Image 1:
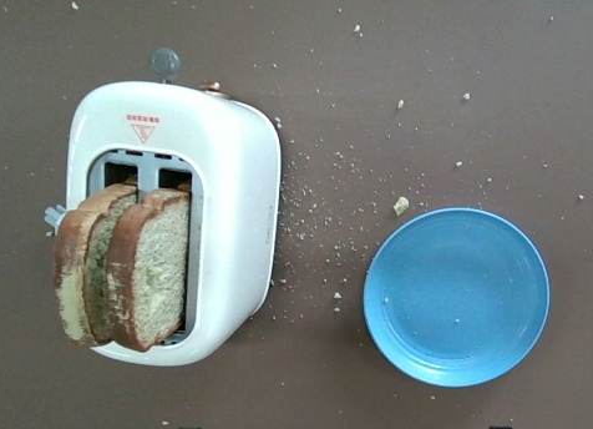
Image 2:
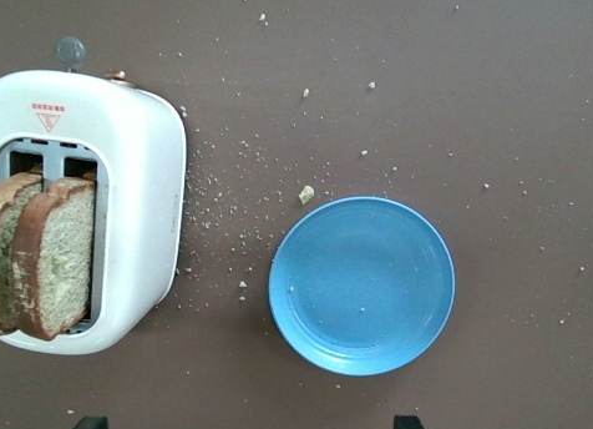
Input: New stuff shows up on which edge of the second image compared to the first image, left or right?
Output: right
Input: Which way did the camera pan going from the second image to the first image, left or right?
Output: left
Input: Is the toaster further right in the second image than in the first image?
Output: no
